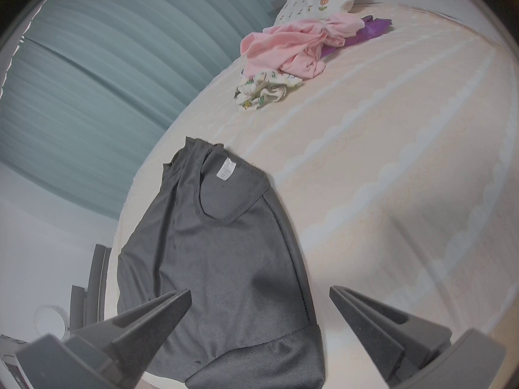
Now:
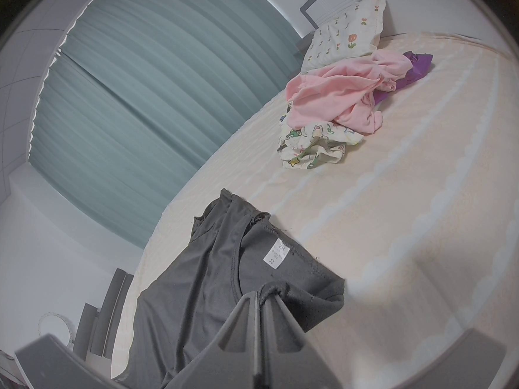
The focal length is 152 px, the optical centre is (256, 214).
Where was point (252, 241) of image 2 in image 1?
[209, 166]
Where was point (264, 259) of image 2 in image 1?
[217, 175]
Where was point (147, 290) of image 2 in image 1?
[126, 245]
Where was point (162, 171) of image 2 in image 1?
[130, 137]
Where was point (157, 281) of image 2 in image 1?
[135, 232]
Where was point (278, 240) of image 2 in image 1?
[228, 159]
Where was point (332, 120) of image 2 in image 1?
[278, 68]
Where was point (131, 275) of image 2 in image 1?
[111, 249]
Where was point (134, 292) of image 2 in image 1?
[115, 253]
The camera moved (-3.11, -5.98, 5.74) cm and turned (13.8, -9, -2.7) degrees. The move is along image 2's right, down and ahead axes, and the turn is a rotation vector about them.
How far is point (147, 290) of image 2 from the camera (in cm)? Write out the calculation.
Same point in image 1: (126, 245)
Lens distortion: too large to triangulate
Depth by eye ≈ 43.0 cm
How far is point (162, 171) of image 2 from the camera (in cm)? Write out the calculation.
Same point in image 1: (130, 137)
Lens distortion: too large to triangulate
Depth by eye ≈ 145.9 cm
